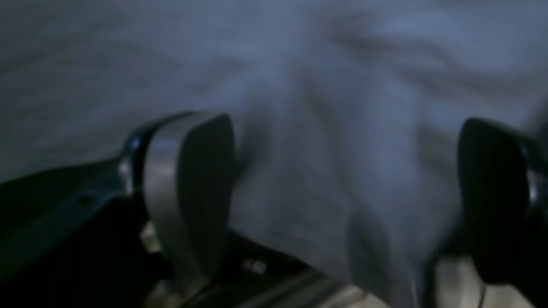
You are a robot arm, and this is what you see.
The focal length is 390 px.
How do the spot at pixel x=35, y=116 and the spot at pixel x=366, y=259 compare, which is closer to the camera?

the spot at pixel x=366, y=259

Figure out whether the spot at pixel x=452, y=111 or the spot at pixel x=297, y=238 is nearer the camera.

the spot at pixel x=452, y=111

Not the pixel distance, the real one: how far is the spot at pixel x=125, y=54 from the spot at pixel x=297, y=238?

about 195 mm

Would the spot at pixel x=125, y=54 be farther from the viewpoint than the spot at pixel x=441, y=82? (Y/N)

Y

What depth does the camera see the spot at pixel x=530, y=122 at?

about 158 mm

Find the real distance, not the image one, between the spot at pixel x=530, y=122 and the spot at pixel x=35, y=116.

about 391 mm

